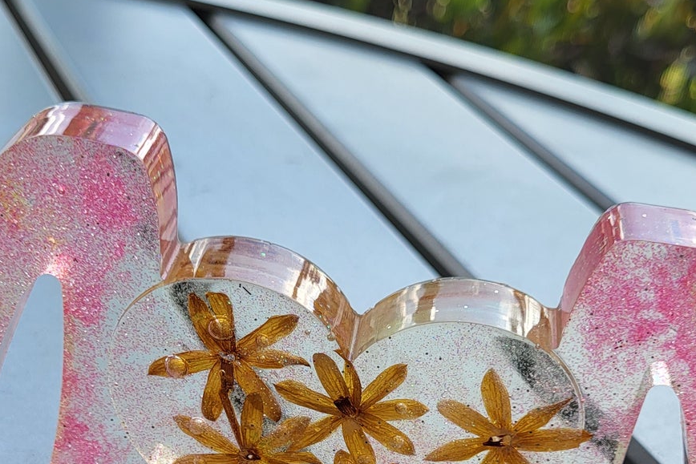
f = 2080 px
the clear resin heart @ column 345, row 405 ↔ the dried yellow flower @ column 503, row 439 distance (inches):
1.1
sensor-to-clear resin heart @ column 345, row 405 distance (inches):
14.4
